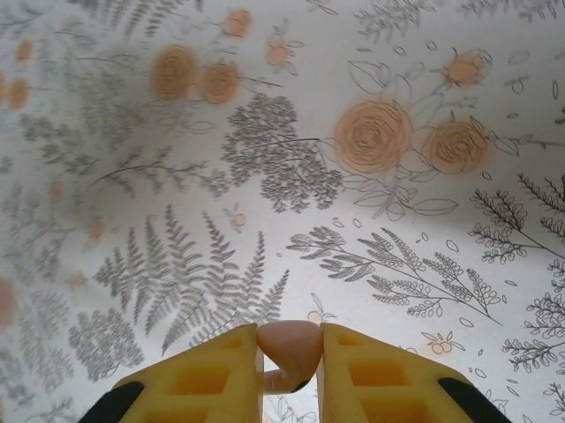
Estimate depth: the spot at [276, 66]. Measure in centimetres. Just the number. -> 20.9
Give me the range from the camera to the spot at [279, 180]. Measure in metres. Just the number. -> 0.205
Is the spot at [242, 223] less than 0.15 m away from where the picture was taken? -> no
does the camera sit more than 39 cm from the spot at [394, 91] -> no
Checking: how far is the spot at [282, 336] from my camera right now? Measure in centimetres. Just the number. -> 8.1
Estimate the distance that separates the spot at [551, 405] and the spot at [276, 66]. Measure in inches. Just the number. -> 8.7
